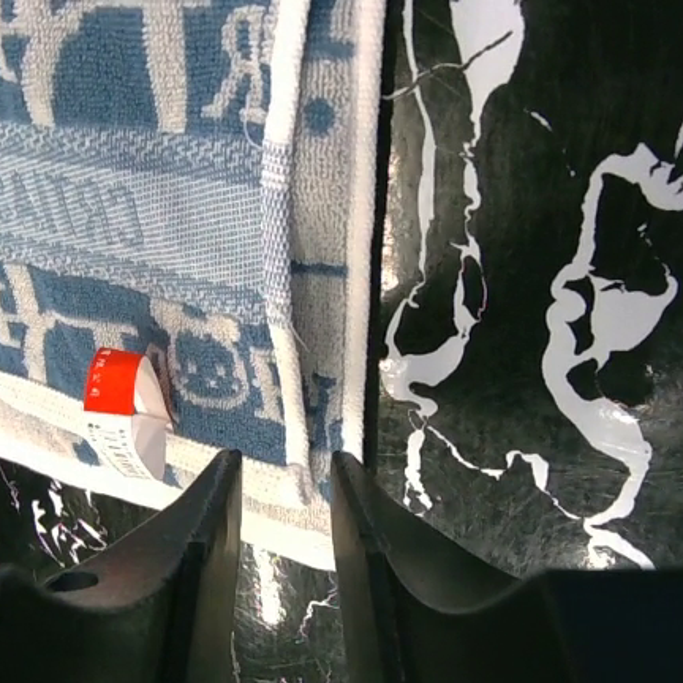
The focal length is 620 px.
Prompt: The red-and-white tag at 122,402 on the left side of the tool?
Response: Yep.

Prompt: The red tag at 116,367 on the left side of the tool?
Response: Yep.

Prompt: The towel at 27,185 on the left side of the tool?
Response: Yep.

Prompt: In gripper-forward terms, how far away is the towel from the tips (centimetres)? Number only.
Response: 8

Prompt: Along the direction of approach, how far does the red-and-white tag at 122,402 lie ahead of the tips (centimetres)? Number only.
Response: 3

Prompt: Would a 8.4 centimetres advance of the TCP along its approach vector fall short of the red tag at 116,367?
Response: Nope.

